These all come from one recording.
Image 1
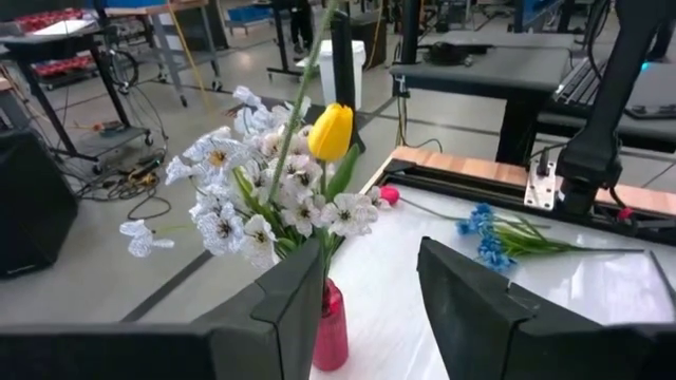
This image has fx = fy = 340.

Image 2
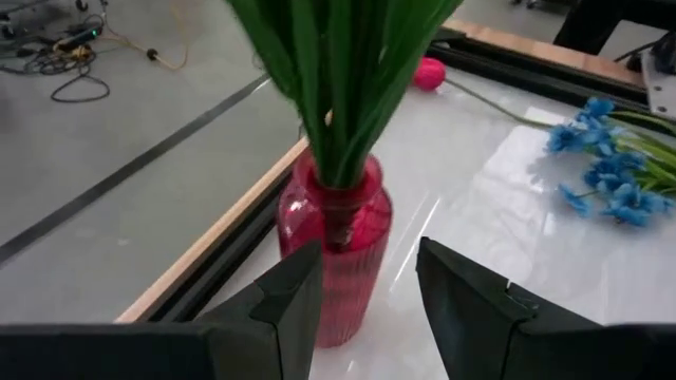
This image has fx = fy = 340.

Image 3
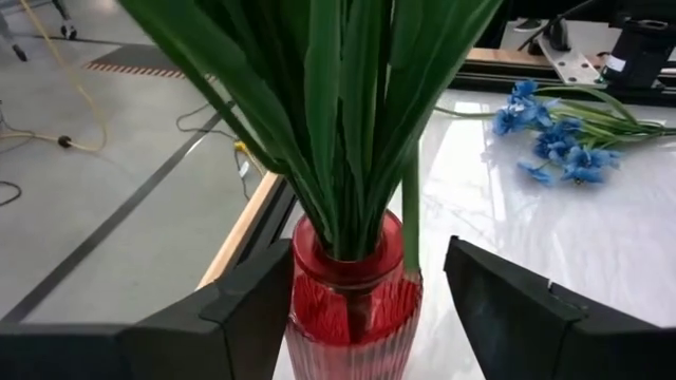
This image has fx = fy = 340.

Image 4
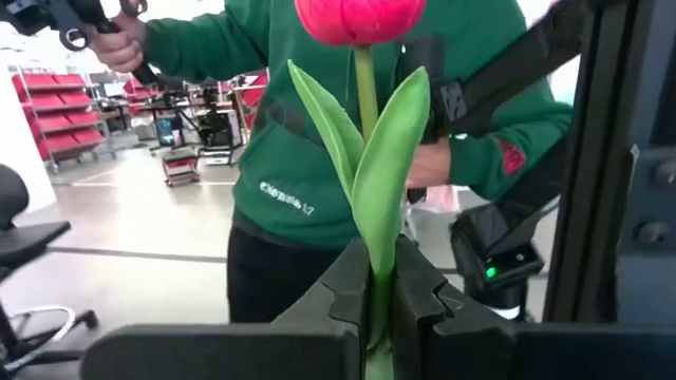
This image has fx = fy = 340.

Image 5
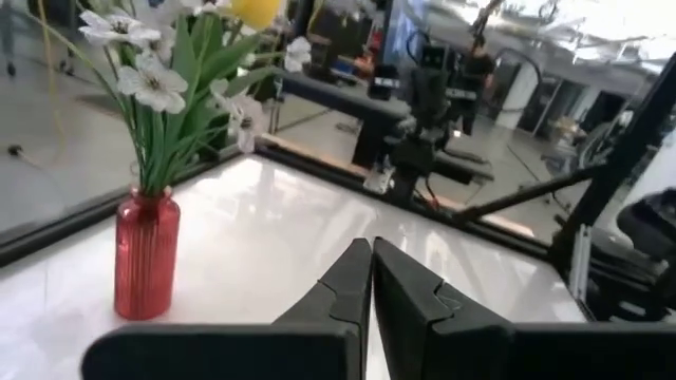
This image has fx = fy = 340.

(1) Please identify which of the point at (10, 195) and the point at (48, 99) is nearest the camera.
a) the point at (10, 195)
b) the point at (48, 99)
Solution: a)
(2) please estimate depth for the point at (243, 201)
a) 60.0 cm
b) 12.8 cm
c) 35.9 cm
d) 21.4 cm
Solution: a)
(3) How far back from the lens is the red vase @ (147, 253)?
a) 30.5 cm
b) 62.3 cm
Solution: a)
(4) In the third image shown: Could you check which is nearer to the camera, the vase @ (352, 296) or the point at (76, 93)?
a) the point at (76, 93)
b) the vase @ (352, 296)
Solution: b)
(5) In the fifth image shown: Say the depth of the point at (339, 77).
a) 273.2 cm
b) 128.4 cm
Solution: b)
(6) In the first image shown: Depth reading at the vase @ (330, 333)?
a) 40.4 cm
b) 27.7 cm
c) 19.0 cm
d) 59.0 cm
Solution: a)
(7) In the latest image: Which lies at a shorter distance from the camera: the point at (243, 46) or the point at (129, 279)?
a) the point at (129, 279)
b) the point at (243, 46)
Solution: b)
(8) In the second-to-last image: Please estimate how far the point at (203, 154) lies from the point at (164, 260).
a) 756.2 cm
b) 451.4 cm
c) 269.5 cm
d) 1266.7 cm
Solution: c)
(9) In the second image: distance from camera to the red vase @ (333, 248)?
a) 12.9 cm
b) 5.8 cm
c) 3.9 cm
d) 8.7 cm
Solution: a)
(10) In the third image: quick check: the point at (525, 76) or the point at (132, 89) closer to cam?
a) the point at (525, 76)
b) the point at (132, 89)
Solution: a)
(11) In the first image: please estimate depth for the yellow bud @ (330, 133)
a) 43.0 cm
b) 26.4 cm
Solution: b)
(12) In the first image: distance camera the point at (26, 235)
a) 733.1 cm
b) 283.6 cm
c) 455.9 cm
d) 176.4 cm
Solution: d)
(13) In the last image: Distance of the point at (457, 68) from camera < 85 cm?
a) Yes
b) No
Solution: a)
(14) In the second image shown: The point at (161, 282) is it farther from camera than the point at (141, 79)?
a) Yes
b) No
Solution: b)
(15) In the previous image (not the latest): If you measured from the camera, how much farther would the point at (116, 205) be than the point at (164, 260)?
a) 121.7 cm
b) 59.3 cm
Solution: a)
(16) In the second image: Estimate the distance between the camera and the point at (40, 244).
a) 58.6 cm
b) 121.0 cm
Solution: b)
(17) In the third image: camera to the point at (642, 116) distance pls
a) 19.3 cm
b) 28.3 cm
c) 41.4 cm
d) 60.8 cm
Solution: c)
